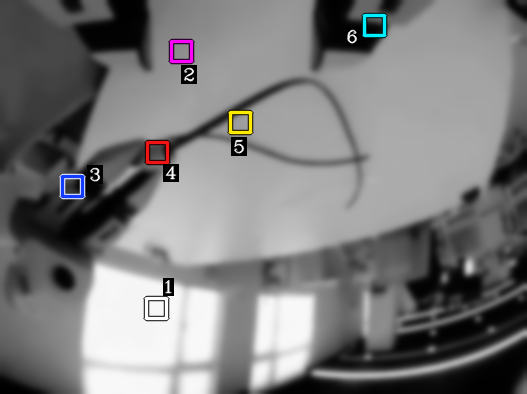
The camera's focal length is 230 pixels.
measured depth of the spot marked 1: 2117 millimetres
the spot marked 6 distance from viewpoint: 60 millimetres
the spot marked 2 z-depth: 252 millimetres
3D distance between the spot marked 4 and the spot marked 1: 2578 millimetres
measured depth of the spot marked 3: 133 millimetres
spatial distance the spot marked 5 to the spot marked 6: 347 millimetres
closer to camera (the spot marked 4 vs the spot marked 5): the spot marked 4
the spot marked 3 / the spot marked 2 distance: 232 millimetres
